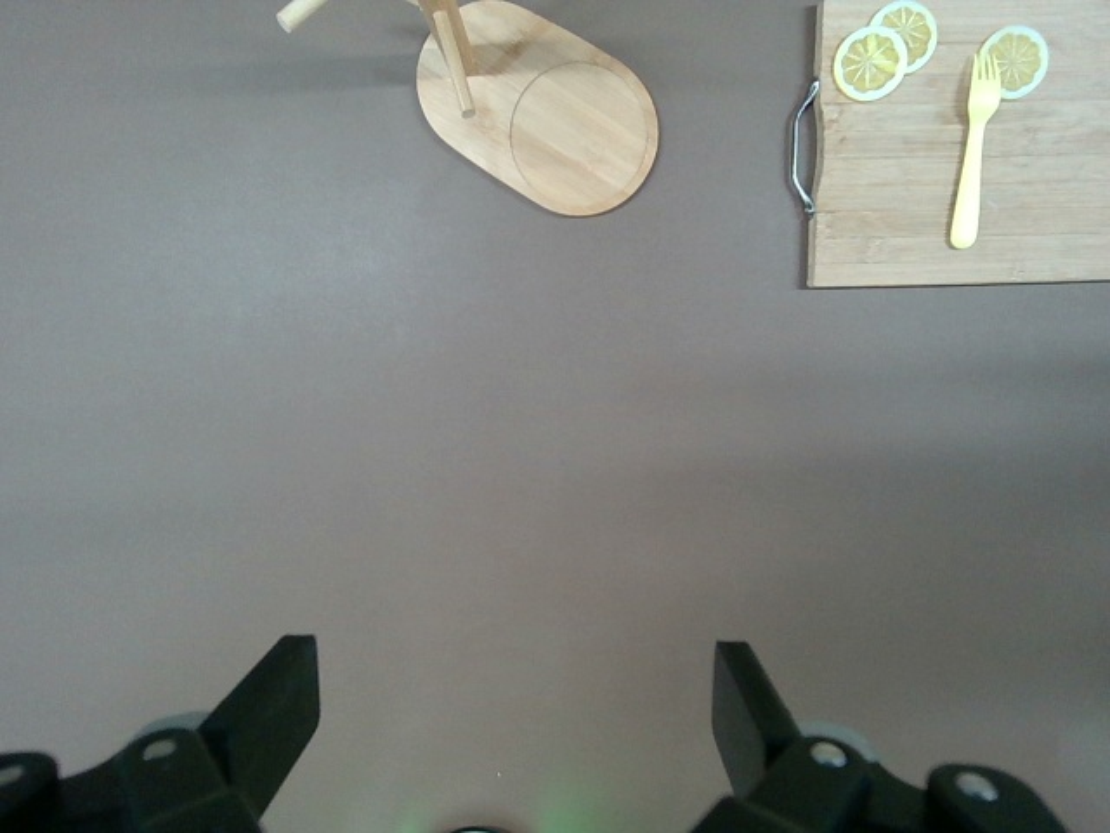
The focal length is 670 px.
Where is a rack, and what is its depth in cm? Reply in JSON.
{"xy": [555, 124], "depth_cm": 57.8}
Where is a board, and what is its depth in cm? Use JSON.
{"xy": [902, 209], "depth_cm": 58.8}
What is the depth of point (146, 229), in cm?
59.7
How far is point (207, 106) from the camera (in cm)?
58.1
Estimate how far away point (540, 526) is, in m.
0.65
